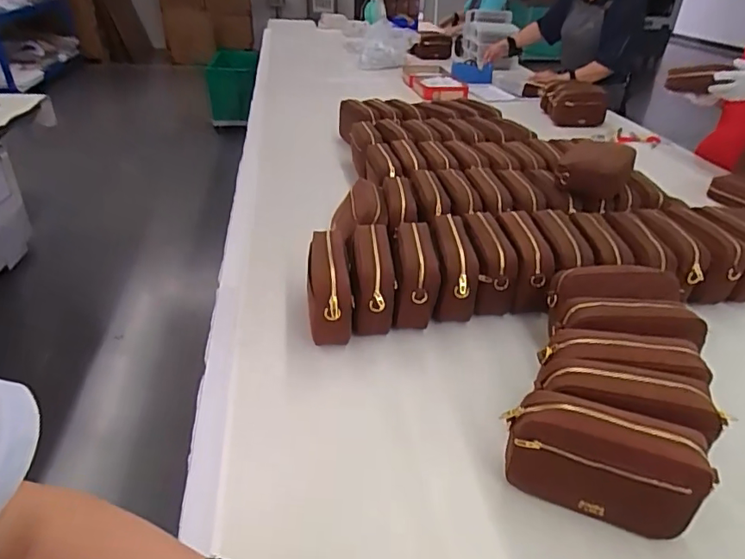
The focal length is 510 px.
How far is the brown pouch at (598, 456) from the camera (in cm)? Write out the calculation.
Endpoints: (504, 417), (718, 479)
Physical size ≈ 24.8 cm
Size in the image = √((718 - 504)² + (479 - 417)²) = 223 px
Distance = focal length × physical size / size in the image = 510 × 24.8 / 223 = 56.7 cm
